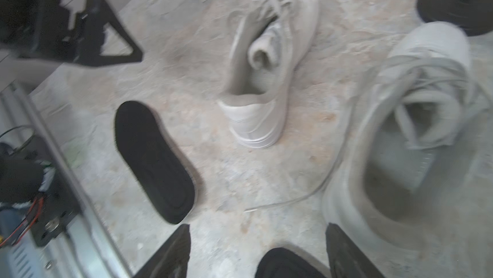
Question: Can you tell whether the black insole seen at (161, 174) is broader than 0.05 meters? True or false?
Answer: true

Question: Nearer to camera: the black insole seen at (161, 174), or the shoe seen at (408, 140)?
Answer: The shoe, I think.

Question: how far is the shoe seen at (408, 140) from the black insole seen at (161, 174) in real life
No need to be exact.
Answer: Looks like 0.31 meters.

